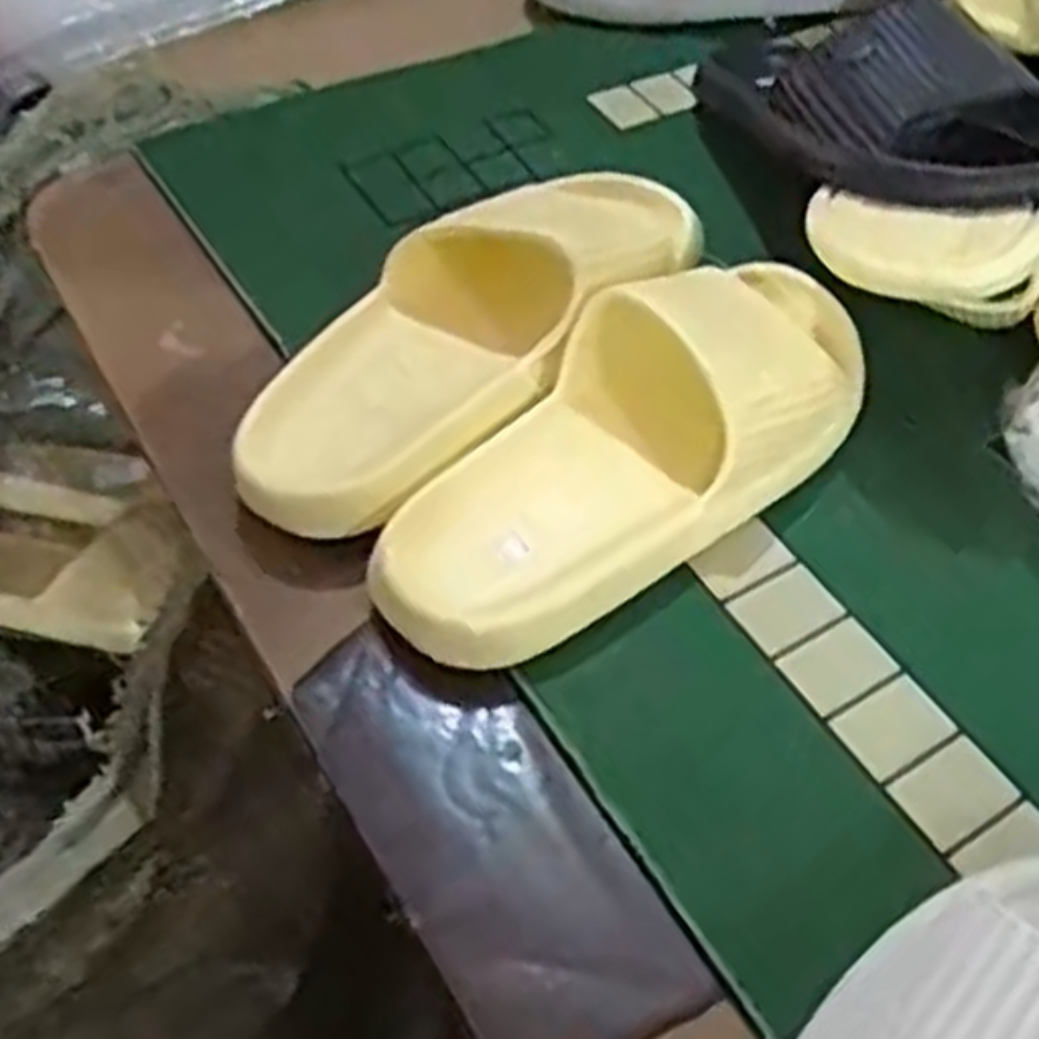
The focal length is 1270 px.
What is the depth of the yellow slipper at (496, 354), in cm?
54.5
